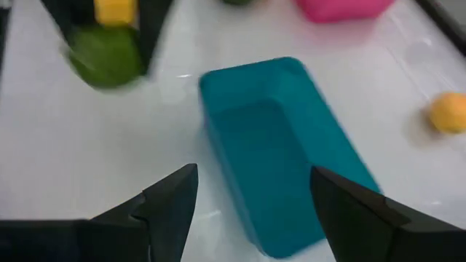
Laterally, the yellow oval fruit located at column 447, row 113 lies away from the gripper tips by 279 millimetres right.
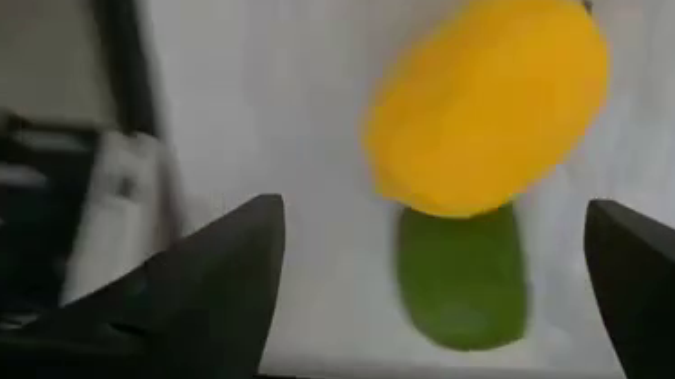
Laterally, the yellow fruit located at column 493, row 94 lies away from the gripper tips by 14 millimetres right.
